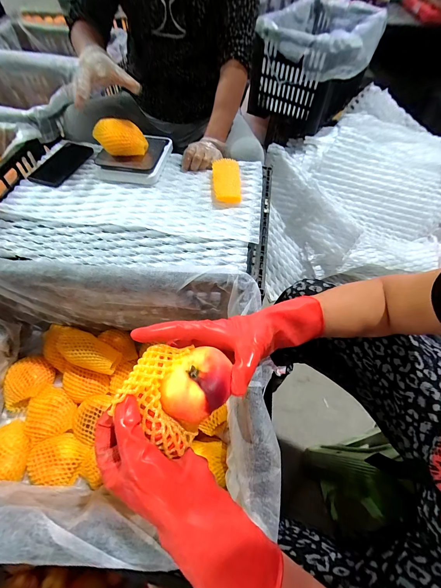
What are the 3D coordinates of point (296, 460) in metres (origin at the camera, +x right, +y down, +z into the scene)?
(0.255, 0.557, 0.851)

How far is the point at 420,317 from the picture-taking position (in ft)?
1.064

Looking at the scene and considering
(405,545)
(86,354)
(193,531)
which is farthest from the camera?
(86,354)

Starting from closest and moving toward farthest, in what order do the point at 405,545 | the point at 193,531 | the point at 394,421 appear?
the point at 193,531 < the point at 405,545 < the point at 394,421

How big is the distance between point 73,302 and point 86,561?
337 mm

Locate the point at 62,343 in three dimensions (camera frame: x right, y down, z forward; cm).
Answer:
(-31.1, 9.7, 50.0)

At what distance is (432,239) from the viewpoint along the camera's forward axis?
43.90 inches

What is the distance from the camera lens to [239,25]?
622 mm

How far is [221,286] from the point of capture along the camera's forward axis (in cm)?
40.7

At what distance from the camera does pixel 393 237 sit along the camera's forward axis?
1003mm

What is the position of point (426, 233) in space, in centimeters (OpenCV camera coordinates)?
(87.5, -25.9, 108.2)

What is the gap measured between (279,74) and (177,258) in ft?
3.290

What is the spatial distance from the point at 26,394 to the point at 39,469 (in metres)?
0.139

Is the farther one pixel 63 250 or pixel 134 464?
pixel 63 250

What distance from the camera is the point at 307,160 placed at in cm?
102.0

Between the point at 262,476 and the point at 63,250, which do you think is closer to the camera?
the point at 262,476

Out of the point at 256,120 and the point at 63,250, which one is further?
the point at 256,120

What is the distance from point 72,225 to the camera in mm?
537

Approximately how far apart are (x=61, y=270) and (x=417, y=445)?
0.590 m

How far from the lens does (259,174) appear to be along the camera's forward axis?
63.3cm

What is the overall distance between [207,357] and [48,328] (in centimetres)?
48.5

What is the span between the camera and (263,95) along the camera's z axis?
1125 mm

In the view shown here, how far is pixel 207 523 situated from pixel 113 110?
39.22 inches
